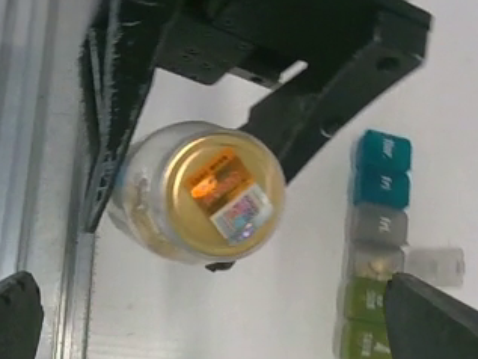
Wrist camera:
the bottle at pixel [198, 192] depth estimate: 169 millimeters
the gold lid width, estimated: 37 millimeters
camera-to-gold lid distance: 173 millimeters
